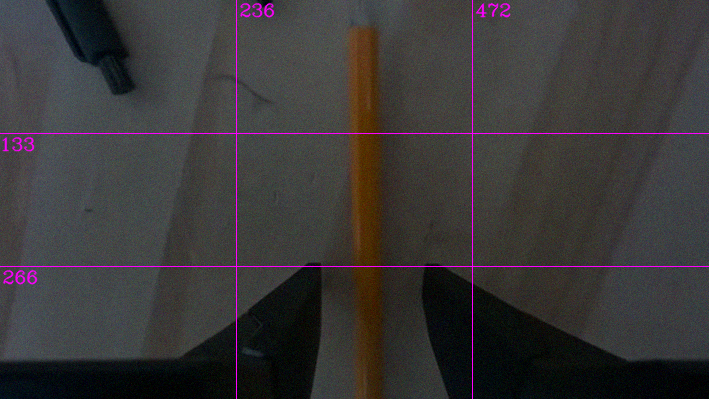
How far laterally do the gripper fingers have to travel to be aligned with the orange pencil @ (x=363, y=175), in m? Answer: 0.003m left
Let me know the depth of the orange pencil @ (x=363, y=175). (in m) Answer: 0.101m
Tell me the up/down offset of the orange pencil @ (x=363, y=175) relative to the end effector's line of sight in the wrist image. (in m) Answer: 0.030m up
